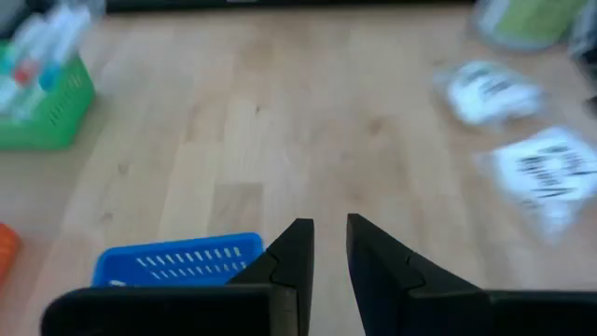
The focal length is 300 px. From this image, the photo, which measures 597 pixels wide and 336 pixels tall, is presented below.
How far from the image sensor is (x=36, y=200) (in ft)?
0.95

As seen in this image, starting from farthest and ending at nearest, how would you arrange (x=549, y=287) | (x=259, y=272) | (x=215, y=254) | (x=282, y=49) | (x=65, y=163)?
(x=282, y=49) > (x=65, y=163) > (x=549, y=287) > (x=215, y=254) > (x=259, y=272)

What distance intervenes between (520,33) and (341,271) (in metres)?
0.35

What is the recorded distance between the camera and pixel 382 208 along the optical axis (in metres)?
0.28

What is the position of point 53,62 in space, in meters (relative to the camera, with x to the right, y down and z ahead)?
(-0.246, -0.108, 0.297)

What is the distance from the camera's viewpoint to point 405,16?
415mm

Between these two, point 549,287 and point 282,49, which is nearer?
point 549,287

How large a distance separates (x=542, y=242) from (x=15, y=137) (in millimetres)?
499

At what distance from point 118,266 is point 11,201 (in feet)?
0.62

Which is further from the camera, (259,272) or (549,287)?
(549,287)

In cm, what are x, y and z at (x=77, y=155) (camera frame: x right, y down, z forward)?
(-23.6, -1.7, 31.6)

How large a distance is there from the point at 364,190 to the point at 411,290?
0.23 meters

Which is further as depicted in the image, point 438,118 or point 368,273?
point 438,118

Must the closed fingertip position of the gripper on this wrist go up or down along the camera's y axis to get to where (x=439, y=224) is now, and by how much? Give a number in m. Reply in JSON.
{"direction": "down", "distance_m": 0.028}

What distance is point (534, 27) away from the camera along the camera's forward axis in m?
0.34

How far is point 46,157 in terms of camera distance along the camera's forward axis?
31.7 cm

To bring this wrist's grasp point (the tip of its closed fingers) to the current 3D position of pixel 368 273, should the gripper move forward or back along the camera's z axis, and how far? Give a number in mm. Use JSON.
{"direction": "back", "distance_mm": 29}

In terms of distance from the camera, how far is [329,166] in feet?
0.98

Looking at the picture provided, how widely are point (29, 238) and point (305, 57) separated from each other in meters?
0.34

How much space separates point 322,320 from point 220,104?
0.25 meters

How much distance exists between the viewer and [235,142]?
0.32 m

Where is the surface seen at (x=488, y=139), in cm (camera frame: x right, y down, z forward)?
(19.3, -3.2, 30.8)

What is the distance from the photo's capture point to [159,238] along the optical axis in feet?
0.88

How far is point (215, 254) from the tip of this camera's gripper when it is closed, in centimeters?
12.2

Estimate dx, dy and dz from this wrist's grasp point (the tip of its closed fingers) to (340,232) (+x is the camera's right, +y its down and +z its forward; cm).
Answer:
(2.5, 3.5, 15.5)

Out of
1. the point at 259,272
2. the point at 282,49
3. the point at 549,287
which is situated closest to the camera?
the point at 259,272

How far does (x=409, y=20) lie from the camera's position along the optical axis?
0.41m
